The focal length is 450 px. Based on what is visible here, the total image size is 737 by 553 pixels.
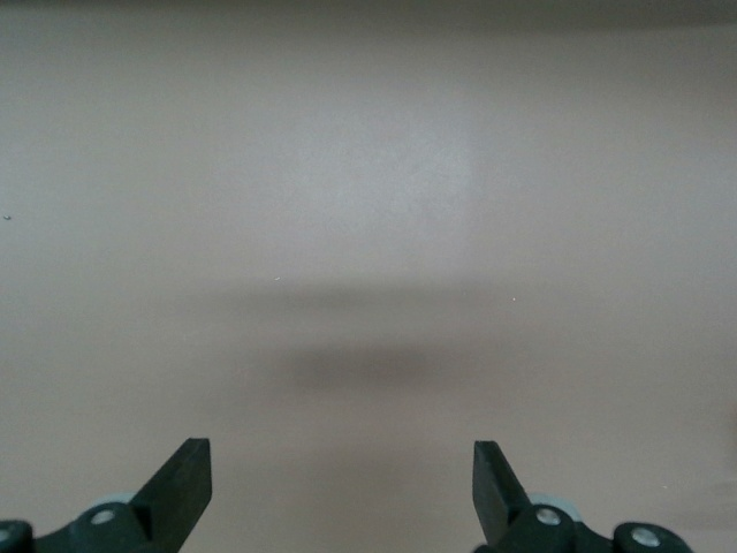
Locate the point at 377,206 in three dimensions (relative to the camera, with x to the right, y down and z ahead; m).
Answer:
(0.006, -0.085, 0.508)

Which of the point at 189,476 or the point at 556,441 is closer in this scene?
the point at 189,476

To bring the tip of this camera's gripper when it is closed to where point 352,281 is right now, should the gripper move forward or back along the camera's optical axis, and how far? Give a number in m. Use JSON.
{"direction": "forward", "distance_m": 0.354}

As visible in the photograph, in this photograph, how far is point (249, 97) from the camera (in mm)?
493

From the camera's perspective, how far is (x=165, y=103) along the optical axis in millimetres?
493

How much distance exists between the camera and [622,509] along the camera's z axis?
55.2 cm

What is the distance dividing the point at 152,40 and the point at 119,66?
1.84 inches

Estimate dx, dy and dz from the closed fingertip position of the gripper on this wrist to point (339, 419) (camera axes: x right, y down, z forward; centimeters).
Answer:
(-2.9, 10.5, 37.4)

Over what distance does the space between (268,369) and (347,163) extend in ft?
0.84

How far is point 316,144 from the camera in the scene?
0.50 meters

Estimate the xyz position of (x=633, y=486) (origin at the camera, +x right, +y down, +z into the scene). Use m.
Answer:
(0.325, 0.254, 0.548)

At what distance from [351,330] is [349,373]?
0.175 feet

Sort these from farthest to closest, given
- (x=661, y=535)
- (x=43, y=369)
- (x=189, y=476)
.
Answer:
(x=43, y=369) → (x=189, y=476) → (x=661, y=535)

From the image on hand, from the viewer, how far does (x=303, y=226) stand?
0.51m

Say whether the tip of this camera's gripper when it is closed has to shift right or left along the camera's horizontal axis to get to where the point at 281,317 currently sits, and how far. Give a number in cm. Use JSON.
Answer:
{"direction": "left", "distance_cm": 9.6}

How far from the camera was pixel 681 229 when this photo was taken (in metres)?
0.51

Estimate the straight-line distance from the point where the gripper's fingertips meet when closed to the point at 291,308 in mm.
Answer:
368

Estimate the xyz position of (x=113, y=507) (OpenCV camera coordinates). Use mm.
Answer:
(-62, 55, 107)

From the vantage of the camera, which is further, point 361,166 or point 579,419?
point 579,419

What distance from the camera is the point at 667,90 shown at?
0.49 metres

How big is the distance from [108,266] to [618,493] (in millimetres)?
675

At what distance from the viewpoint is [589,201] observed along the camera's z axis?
1.664 ft

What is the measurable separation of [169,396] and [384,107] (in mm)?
421

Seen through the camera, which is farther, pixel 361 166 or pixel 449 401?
pixel 449 401

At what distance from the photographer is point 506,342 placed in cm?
52.7

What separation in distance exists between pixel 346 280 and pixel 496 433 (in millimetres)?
261

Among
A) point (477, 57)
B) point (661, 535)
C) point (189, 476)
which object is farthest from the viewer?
point (477, 57)
